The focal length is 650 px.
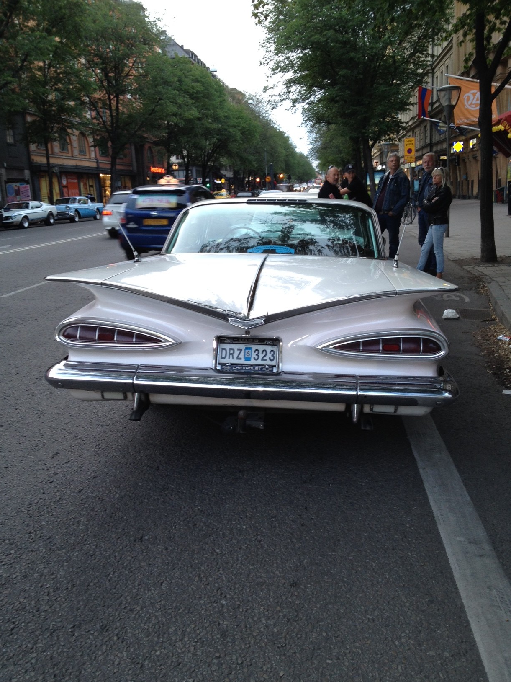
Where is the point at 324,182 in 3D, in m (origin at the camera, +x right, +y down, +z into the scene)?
(1.14, -2.59, 10.59)

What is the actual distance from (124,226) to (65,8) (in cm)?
2984

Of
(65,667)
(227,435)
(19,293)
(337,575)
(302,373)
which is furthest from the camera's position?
(19,293)

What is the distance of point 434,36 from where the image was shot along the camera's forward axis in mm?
30025

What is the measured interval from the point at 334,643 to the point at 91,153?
61.6 m

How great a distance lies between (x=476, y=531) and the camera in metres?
2.92

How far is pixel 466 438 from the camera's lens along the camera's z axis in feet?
13.3

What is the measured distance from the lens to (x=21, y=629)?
2272 millimetres

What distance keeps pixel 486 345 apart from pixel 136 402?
4390mm

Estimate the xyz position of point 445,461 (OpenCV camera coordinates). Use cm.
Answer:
(109, 69, 371)

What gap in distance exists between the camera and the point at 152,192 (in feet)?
47.4

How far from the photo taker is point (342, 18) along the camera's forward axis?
2754cm

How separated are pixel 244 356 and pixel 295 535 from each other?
2.88 feet

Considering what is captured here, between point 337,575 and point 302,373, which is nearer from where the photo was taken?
point 337,575

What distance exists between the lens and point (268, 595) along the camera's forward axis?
247cm

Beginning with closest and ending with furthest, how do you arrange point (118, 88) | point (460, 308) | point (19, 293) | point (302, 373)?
point (302, 373) → point (460, 308) → point (19, 293) → point (118, 88)

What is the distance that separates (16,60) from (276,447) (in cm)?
3746

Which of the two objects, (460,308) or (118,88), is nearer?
(460,308)

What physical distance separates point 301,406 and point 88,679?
1.55 metres

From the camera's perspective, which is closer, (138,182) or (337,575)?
(337,575)

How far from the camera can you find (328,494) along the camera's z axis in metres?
3.32

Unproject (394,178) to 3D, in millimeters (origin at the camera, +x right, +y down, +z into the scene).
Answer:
(2329, -2733, 10843)

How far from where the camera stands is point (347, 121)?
31713 millimetres
